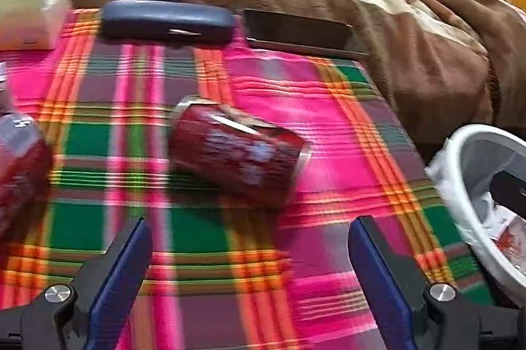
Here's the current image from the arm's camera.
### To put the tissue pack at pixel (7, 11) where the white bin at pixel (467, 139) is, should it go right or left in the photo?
Right.

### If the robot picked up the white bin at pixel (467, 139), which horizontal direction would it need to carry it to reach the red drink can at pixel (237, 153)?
Left.

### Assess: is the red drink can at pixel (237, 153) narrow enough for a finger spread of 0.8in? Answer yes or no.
No.

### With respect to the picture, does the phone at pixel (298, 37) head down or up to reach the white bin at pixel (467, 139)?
Down.

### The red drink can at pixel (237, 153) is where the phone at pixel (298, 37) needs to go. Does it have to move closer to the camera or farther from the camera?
Closer.

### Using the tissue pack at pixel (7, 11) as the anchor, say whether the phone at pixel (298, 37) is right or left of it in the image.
Right.

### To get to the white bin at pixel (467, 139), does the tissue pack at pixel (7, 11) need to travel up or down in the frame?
Down.

